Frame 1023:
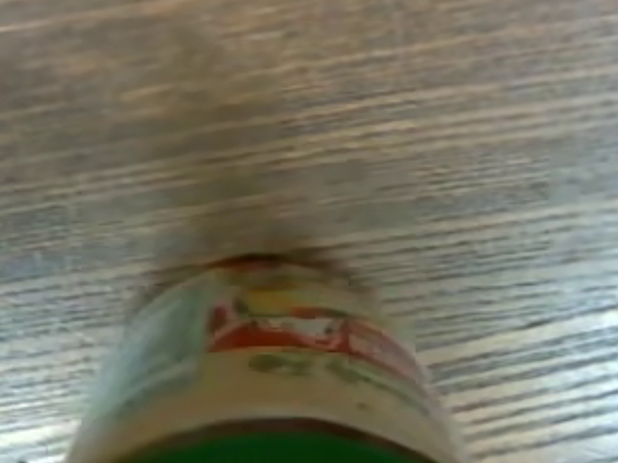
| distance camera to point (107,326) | 5 inches |
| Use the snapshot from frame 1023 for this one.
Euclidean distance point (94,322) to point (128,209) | 1 inch |
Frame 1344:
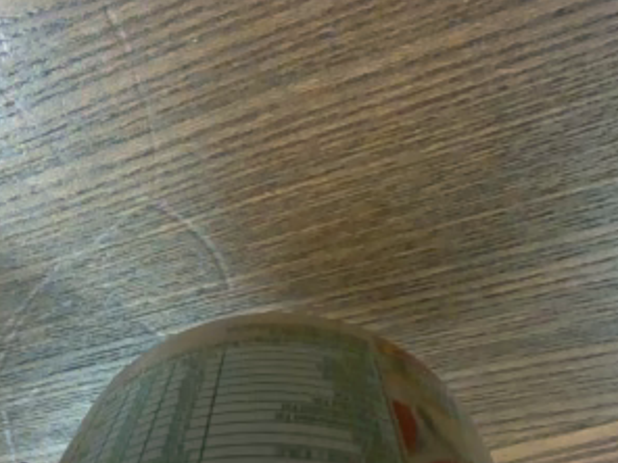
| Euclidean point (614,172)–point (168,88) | 3 inches |
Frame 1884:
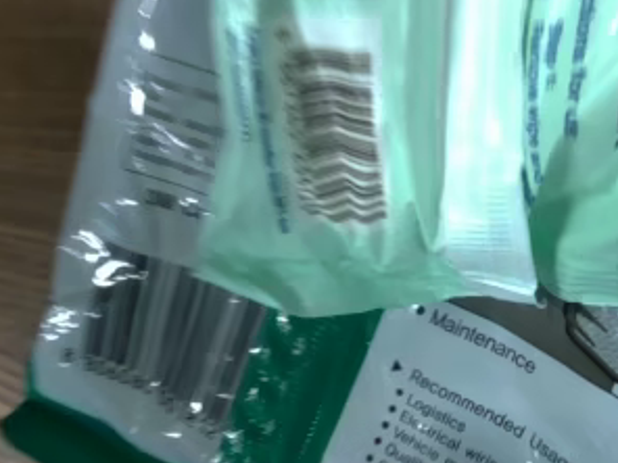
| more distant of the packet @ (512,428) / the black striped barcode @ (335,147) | the packet |
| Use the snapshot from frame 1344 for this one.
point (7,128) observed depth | 5 inches |
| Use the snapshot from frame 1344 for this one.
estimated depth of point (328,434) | 3 inches |
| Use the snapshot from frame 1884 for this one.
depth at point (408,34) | 3 inches |
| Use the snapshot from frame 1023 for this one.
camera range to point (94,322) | 5 inches |
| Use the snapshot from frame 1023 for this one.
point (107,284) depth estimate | 5 inches |
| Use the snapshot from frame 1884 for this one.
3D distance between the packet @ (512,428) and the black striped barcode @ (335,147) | 2 inches |
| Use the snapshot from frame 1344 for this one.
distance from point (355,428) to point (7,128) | 4 inches |
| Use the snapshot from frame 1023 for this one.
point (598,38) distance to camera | 5 inches |
